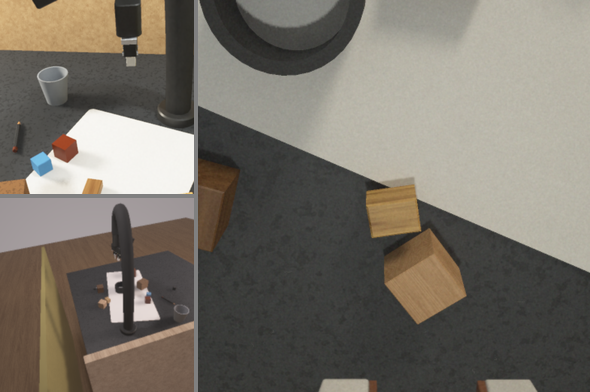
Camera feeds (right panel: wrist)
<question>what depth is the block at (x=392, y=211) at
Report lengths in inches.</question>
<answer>Close to 15.0 in.</answer>
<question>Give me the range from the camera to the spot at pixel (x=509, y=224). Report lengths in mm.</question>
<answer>417 mm or so.</answer>
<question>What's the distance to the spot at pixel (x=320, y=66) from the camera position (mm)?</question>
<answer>That's 323 mm.</answer>
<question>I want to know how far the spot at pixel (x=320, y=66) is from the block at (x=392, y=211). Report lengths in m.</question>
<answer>About 0.111 m apart.</answer>
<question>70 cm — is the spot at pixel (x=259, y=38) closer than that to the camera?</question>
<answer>yep</answer>
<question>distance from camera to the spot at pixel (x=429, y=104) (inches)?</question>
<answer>15.0 in.</answer>
